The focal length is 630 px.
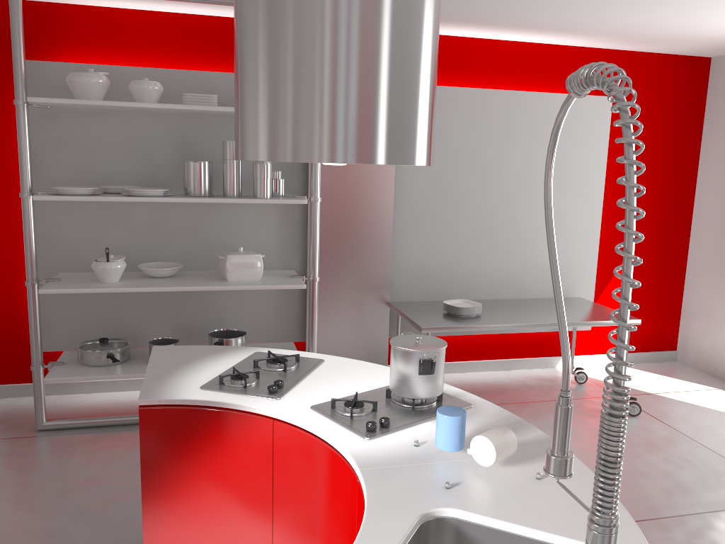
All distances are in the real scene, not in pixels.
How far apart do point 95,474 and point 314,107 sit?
2.53 meters

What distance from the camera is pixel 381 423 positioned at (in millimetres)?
1857

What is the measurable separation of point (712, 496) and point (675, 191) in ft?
9.44

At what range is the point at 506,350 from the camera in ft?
17.0

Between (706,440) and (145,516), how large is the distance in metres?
3.43

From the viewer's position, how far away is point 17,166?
409 cm

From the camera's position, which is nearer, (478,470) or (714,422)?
(478,470)

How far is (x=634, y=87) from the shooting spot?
5.06 metres

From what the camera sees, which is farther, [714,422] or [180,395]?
[714,422]

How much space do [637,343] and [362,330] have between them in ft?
8.61

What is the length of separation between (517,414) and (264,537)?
2628 mm

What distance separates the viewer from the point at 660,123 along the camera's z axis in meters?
5.18

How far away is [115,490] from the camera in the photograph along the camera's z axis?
10.3ft

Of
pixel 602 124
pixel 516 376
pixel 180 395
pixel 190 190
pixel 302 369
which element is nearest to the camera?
pixel 180 395

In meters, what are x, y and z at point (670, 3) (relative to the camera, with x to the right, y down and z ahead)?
(1.75, -1.52, 3.56)

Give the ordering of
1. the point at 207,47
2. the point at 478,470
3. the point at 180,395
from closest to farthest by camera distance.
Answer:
the point at 478,470
the point at 180,395
the point at 207,47

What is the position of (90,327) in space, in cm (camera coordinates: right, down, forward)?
(-176, 36, 408)

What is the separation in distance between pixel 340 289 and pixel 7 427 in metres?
2.24

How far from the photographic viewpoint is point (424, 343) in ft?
6.67

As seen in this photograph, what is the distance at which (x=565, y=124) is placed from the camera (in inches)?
183

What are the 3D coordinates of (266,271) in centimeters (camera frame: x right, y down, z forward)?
(-64, 0, 419)

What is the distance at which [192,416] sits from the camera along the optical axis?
2058 mm

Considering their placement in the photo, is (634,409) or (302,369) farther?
(634,409)
